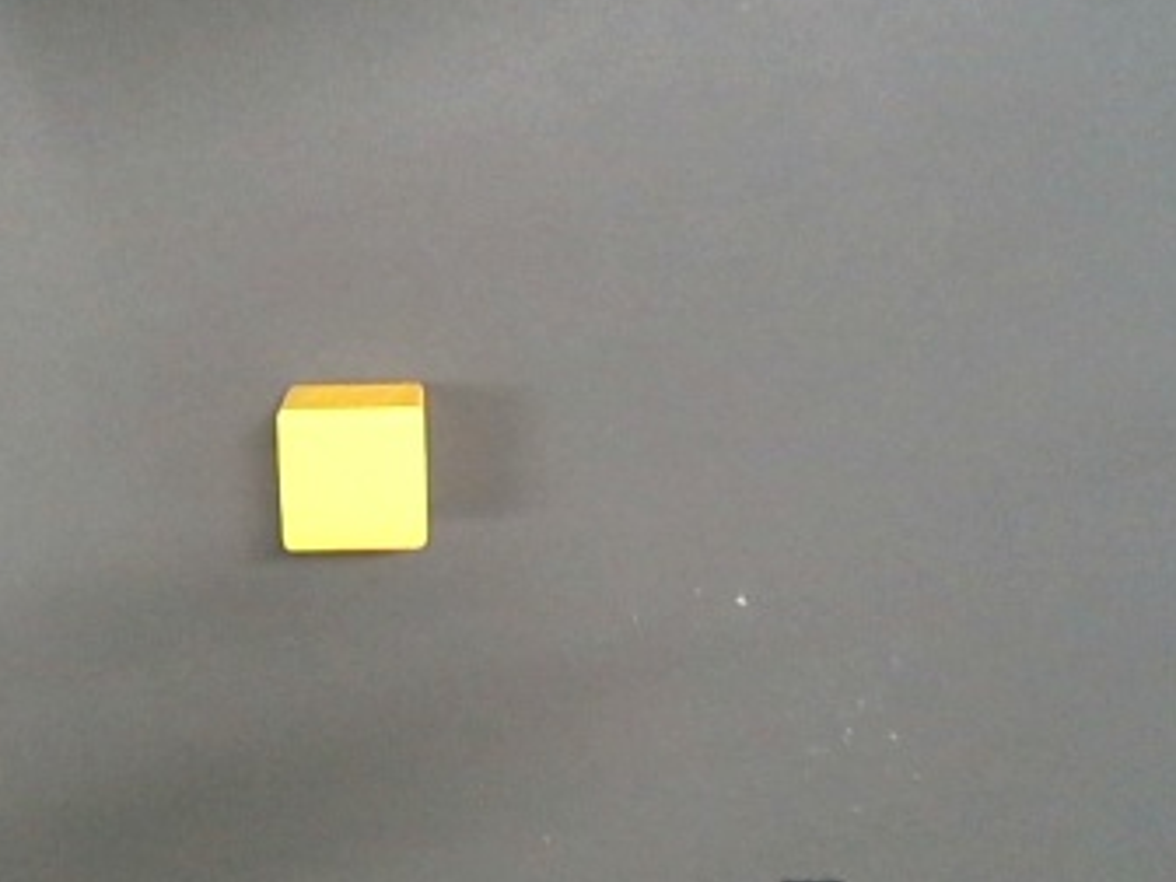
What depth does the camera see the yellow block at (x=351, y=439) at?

46 cm.

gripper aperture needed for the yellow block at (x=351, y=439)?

5 cm.

